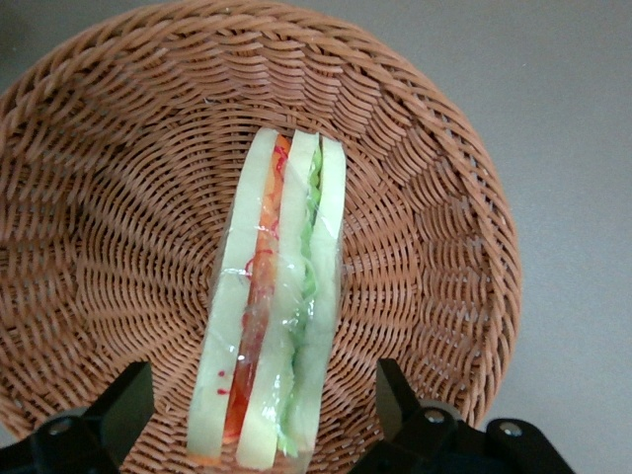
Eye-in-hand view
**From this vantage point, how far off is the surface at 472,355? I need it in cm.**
20 cm

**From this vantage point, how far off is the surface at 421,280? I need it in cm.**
23 cm

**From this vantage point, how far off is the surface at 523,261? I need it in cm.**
25 cm

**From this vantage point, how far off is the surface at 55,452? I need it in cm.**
9 cm

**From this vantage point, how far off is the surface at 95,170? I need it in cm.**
22 cm

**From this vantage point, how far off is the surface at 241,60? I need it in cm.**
18 cm

